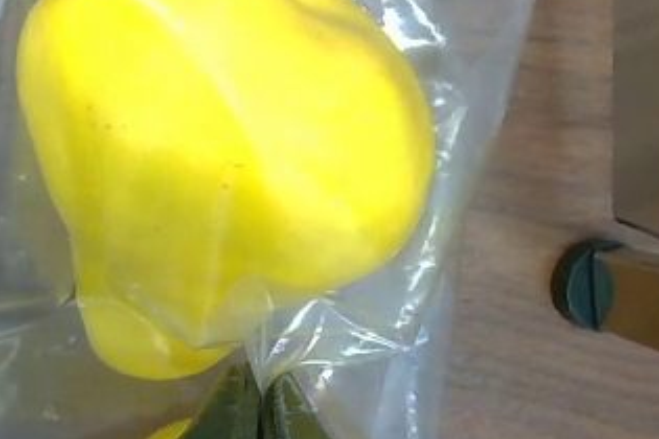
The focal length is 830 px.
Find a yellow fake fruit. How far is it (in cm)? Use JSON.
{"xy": [231, 126], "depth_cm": 12.8}
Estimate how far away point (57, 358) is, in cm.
18.2
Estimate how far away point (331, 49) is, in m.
0.13
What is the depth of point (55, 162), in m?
0.14
